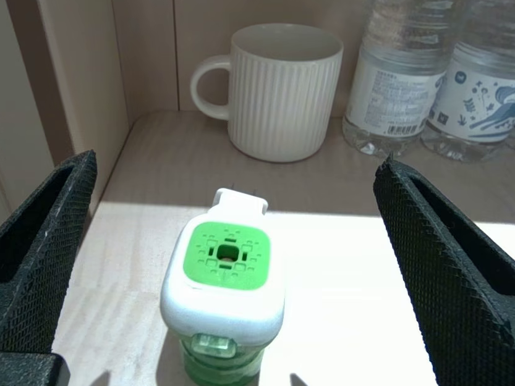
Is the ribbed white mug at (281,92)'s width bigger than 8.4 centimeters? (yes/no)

yes

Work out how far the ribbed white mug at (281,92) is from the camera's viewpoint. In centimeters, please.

32.2

